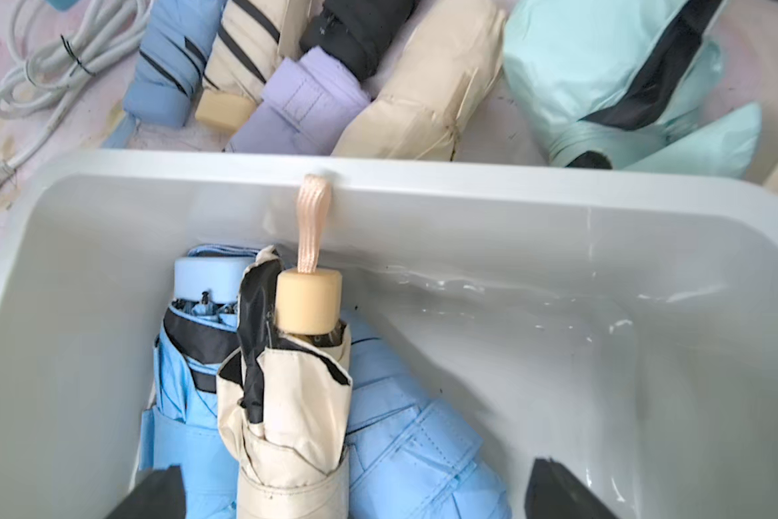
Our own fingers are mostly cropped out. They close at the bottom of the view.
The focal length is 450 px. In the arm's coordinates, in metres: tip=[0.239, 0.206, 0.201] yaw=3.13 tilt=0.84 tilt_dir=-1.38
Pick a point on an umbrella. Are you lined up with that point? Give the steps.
Umbrella: pixel (434, 91)
Where the gripper would land if lowered vertically: (412, 446)
Offset right in the picture ≈ 0.021 m
Offset up in the picture ≈ 0.175 m
Picture right, in the arm's axes = (cos(yaw), sin(yaw)) = (cos(3.13), sin(3.13)) = (-1.000, 0.012)
Picture up, in the arm's axes = (-sin(yaw), cos(yaw)) = (-0.012, -1.000)
Move = offset right × picture right + offset up × picture up = 0.021 × (-1.000, 0.012) + 0.175 × (-0.012, -1.000) = (-0.023, -0.175) m
New position = tip + move = (0.239, 0.206) + (-0.023, -0.175) = (0.216, 0.031) m
Distance to move = √((-0.023)² + (-0.175)²) = 0.177 m
Lined up (within 0.02 m)? 0.177 ≥ 0.02, so no
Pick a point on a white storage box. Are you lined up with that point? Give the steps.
White storage box: pixel (594, 322)
Where the gripper would land if lowered vertically: (412, 446)
Offset right in the picture ≈ 0.103 m
Offset up in the picture ≈ 0.061 m
Picture right, in the arm's axes = (cos(yaw), sin(yaw)) = (cos(3.13), sin(3.13)) = (-1.000, 0.012)
Picture up, in the arm's axes = (-sin(yaw), cos(yaw)) = (-0.012, -1.000)
Move = offset right × picture right + offset up × picture up = 0.103 × (-1.000, 0.012) + 0.061 × (-0.012, -1.000) = (-0.104, -0.060) m
New position = tip + move = (0.239, 0.206) + (-0.104, -0.060) = (0.135, 0.146) m
Distance to move = √((-0.104)² + (-0.060)²) = 0.120 m
Lined up (within 0.02 m)? 0.120 ≥ 0.02, so no
